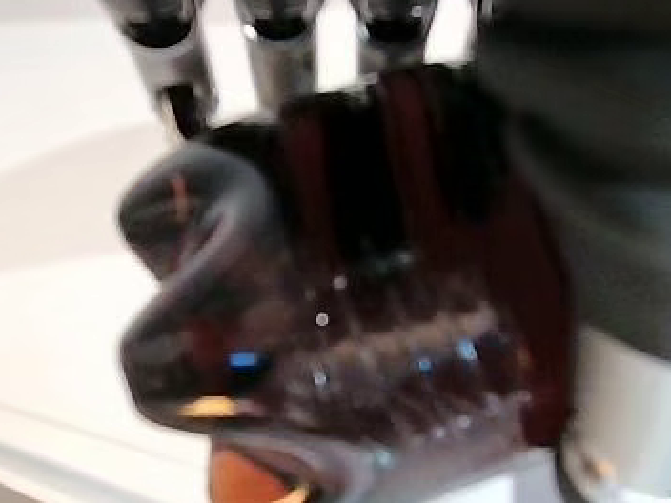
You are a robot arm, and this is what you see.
Operator: At what distance from the camera does point column 405, row 159 appear, in m?
Robot: Point column 405, row 159 has a depth from the camera of 0.107 m.
Operator: i need the depth for point column 216, row 321
Answer in m.
Robot: The z-distance from the camera to point column 216, row 321 is 0.098 m.
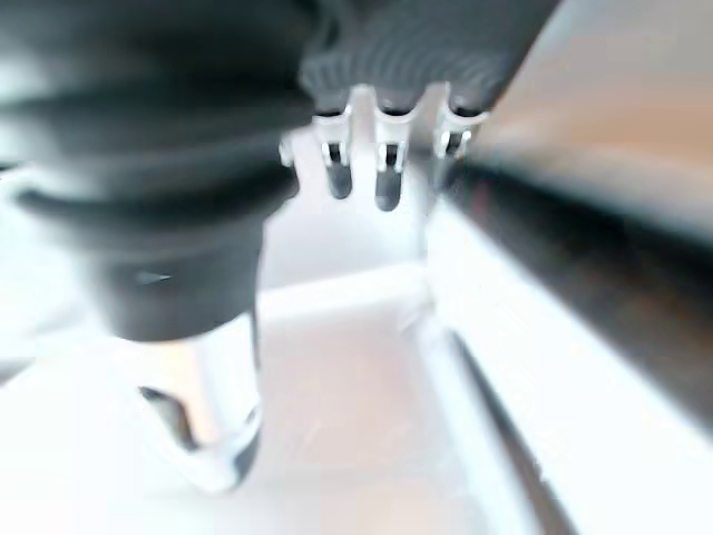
Operator: At what distance from the camera does point column 82, row 243 appear, in m?
Robot: Point column 82, row 243 has a depth from the camera of 0.060 m.
Operator: i need the depth for point column 165, row 251
Answer in m.
Robot: The z-distance from the camera to point column 165, row 251 is 0.064 m.
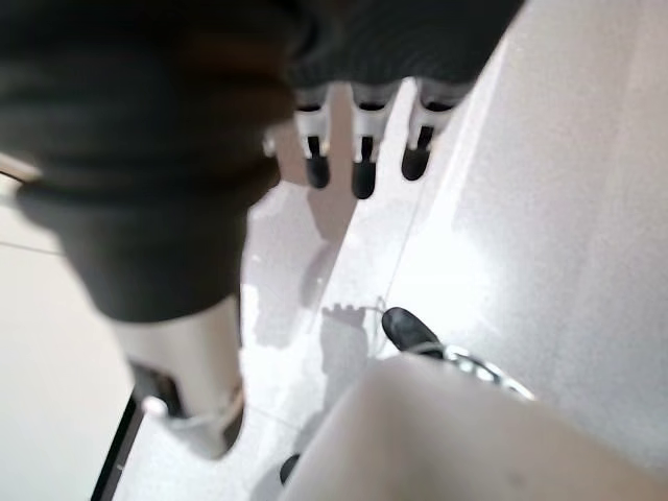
Operator: At what distance from the camera does point column 495, row 347 appear, in m?
Robot: Point column 495, row 347 has a depth from the camera of 0.617 m.
Operator: i need the depth for point column 264, row 72
Answer in m.
Robot: The z-distance from the camera to point column 264, row 72 is 0.061 m.
